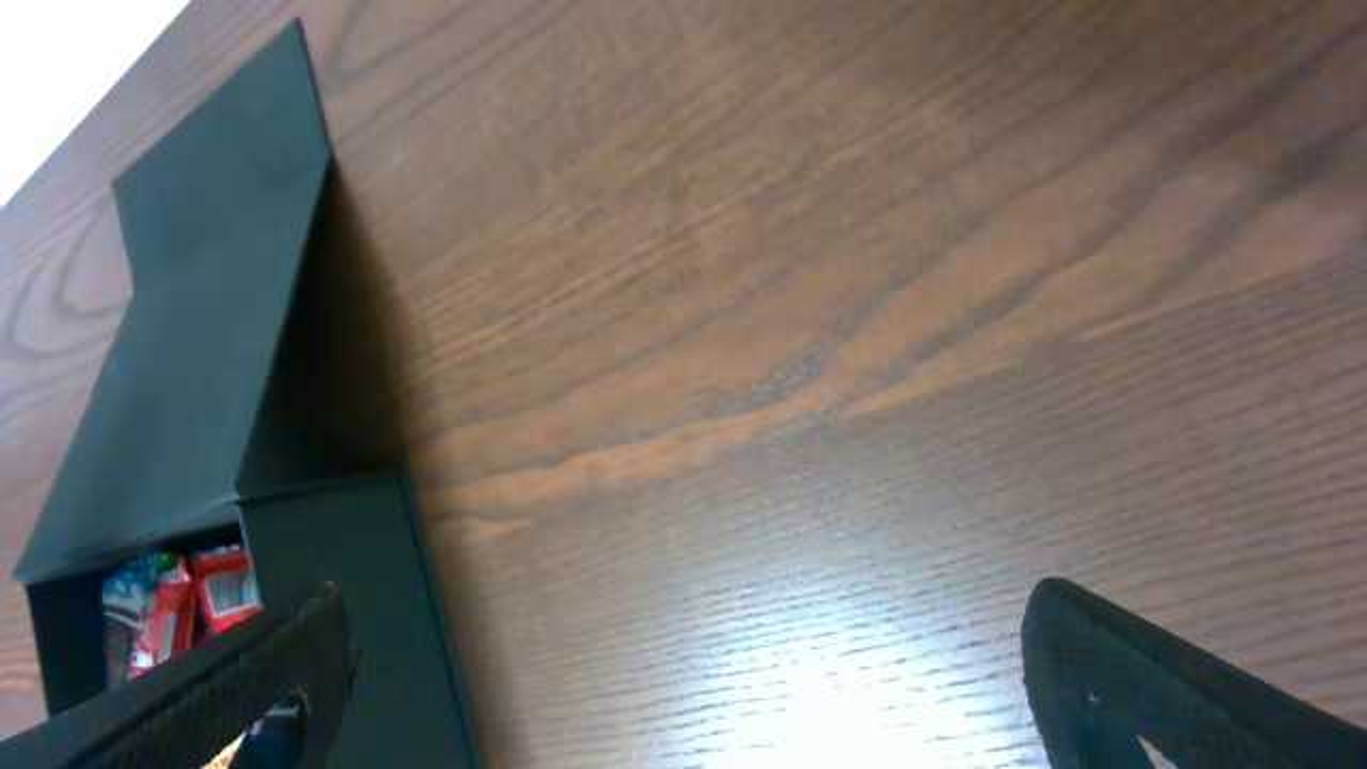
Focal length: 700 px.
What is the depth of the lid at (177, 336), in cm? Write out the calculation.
Physical span ≈ 26.6 cm
Endpoints: (118, 556), (252, 59)
Span in the image = √((252 - 118)² + (556 - 59)²) = 515 px
Depth = focal length · physical span / span in the image = 700 · 26.6 / 515 = 36.2 cm
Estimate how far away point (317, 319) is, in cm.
35.7
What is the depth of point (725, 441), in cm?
25.5
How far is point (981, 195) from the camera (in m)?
0.213
